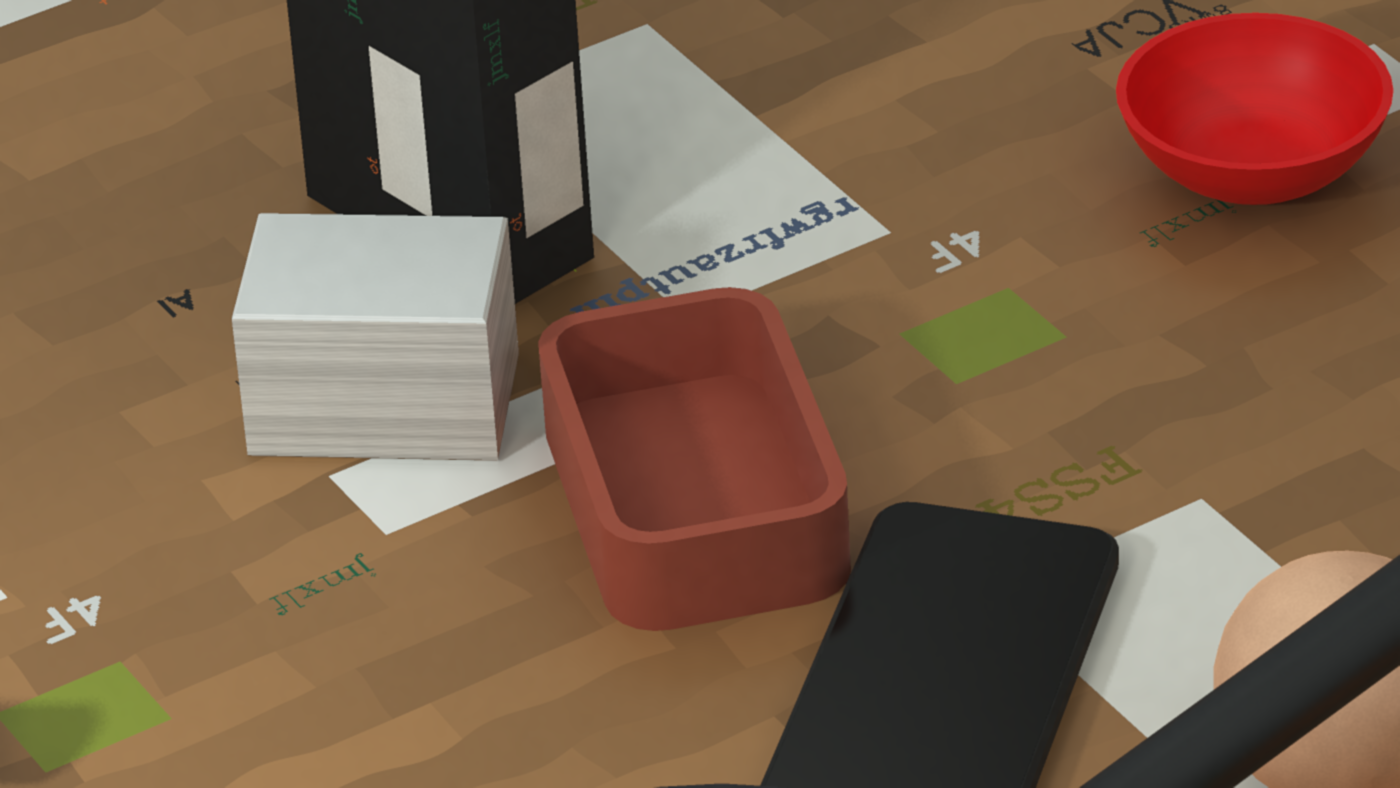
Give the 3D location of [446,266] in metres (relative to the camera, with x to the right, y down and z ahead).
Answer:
(-0.070, -0.035, 1.746)

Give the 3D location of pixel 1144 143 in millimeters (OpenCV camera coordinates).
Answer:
(128, -72, 1819)

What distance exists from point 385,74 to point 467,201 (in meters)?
0.04

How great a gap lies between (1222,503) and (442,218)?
232 millimetres

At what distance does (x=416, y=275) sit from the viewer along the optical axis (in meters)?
1.74

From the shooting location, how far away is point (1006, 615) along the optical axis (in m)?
1.68

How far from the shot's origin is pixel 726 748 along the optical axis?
5.421 feet

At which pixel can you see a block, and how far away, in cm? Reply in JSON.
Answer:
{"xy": [376, 336], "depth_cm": 173.2}

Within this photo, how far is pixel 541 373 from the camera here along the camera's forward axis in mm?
1747

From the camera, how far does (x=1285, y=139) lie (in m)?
1.85

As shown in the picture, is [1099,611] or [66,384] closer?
[1099,611]

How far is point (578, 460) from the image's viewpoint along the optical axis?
1704mm

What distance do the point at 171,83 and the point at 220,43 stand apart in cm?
2.5

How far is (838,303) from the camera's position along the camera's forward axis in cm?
180.6

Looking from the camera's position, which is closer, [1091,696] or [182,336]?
[1091,696]

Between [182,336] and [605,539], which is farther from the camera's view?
[182,336]

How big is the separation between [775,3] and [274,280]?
0.820 ft

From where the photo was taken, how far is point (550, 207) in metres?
1.80
